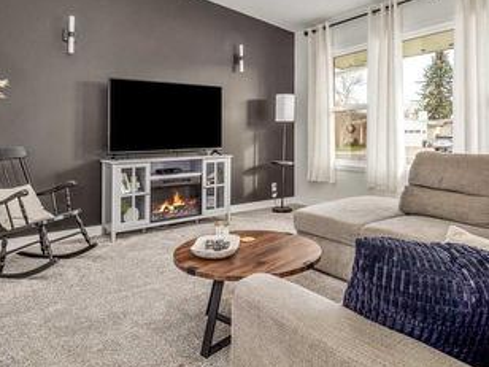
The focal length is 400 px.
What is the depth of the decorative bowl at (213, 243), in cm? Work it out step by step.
Edge pixels: (190, 247), (240, 245)
Real size ~ 25.5 cm
Size in pixels = sqrt((240 - 190)**2 + (247 - 245)**2) = 50 px
Depth = focal length * real size / size in pixels = 400 * 25.5 / 50 = 204.0 cm
